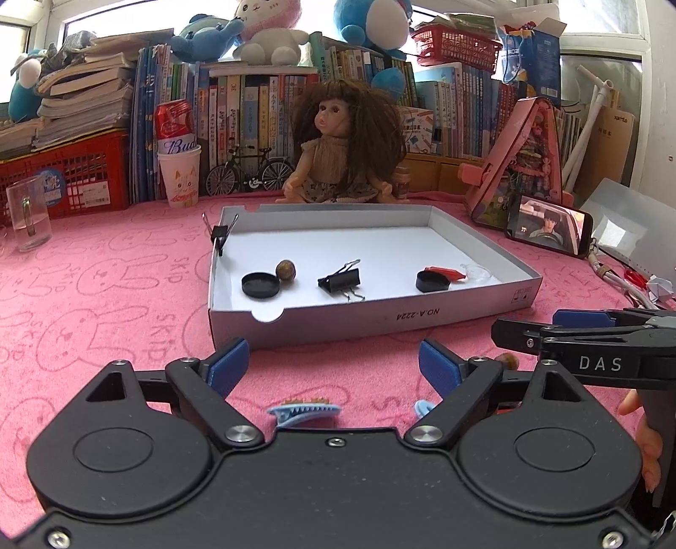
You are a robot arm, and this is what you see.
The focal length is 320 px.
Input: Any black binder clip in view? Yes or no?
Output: Yes
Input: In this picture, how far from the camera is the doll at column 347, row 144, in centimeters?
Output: 49.2cm
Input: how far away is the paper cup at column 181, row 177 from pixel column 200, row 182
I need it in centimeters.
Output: 9.5cm
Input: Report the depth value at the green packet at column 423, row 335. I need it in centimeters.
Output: This image doesn't seem to have a green packet in it.
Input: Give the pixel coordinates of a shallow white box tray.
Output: column 372, row 315
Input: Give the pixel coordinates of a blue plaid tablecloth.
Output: I don't see a blue plaid tablecloth.
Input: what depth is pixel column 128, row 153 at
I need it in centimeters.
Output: 47.0cm
